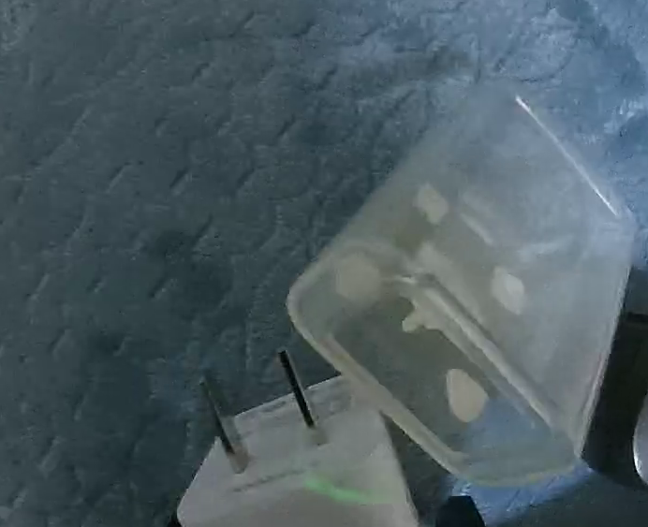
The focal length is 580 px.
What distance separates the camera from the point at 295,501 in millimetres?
69

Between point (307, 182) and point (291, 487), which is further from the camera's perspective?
point (307, 182)

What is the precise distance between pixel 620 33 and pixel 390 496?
132 millimetres

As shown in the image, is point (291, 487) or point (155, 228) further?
point (155, 228)

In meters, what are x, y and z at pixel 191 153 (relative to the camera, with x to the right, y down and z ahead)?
(-0.027, -0.024, 0.118)

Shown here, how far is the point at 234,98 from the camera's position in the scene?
0.392ft

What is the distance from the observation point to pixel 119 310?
0.377 ft

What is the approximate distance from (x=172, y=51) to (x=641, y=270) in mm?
121

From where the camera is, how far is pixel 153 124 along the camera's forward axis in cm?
11.7

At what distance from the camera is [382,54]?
0.123 m

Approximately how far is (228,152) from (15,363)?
0.065m

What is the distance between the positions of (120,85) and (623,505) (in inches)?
6.25

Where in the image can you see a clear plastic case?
[468,300]

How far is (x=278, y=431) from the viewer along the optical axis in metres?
0.089

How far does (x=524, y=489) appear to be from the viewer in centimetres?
12.3

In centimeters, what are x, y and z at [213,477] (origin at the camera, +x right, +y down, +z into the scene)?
(-1.6, 3.0, 7.8)

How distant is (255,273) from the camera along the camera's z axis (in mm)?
118
